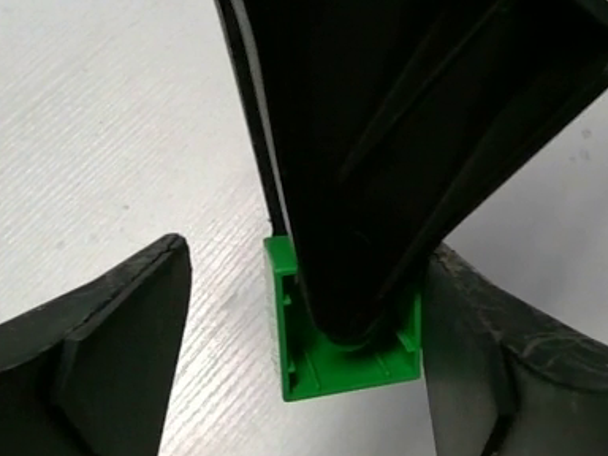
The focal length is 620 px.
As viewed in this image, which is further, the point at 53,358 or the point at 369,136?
the point at 369,136

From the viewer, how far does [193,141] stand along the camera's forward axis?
14.68 inches

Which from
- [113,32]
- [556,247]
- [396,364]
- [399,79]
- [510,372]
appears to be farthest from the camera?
[113,32]

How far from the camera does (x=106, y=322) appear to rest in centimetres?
9.7

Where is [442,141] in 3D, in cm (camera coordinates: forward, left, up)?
(11.2, -2.5, 1.6)

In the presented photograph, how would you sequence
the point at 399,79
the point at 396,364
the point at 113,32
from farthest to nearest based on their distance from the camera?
the point at 113,32 → the point at 396,364 → the point at 399,79

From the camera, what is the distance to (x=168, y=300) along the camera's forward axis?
0.438 feet

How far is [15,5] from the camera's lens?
0.41 meters

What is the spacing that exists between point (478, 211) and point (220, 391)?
0.17 meters

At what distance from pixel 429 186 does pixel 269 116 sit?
35 millimetres

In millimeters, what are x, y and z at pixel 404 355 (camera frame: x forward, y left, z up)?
(156, -25, -31)

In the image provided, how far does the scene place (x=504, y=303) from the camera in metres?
0.10

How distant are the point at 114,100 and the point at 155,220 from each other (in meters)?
0.09

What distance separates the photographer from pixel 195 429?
0.32 m

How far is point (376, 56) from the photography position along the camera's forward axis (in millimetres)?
102

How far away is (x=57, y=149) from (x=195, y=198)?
9.0 cm

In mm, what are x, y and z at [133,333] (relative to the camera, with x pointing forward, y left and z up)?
(111, 30, -18)

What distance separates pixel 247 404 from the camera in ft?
1.06

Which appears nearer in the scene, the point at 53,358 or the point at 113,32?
the point at 53,358

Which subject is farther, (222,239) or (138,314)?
(222,239)

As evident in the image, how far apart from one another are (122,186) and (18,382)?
0.30 meters

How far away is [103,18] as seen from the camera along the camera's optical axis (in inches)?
15.85

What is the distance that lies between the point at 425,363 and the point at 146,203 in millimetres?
257
